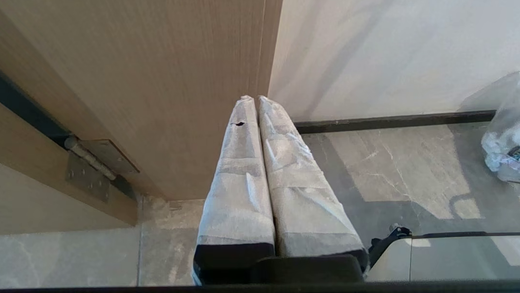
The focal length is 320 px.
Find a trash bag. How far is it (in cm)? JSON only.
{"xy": [510, 136], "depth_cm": 69.9}
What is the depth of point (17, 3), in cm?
22.0
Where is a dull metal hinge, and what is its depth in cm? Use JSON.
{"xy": [83, 176], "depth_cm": 47.9}
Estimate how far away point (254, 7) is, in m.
0.231
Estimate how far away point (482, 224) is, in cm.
69.3
